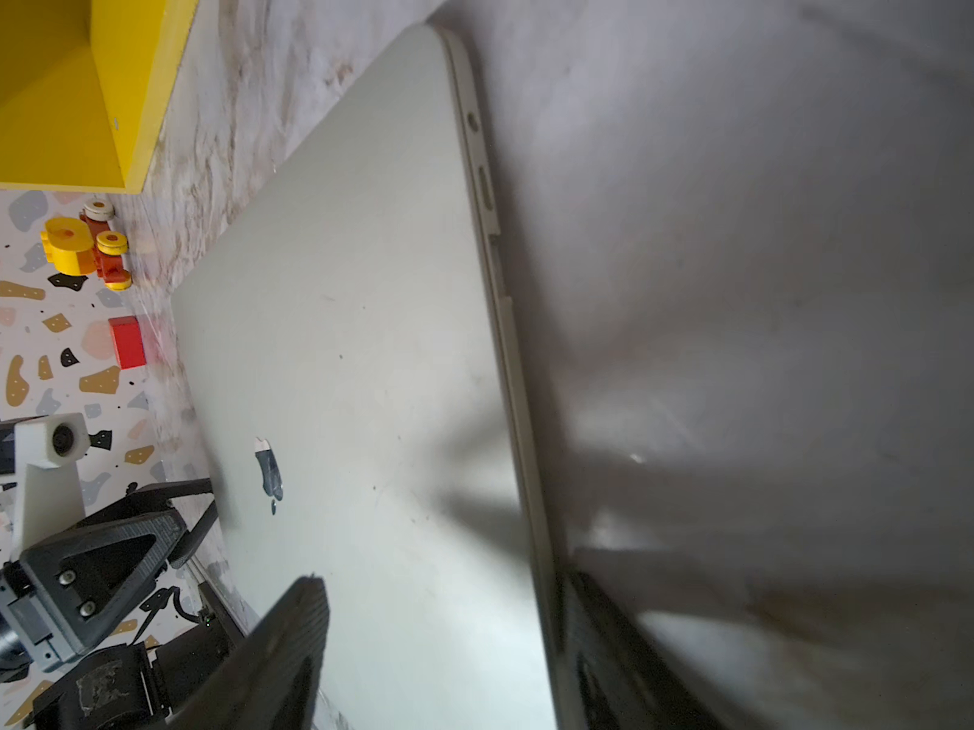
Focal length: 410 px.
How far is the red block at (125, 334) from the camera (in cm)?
50.6
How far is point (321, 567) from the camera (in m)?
0.19
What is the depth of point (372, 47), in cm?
10.8
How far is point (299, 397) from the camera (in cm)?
17.1
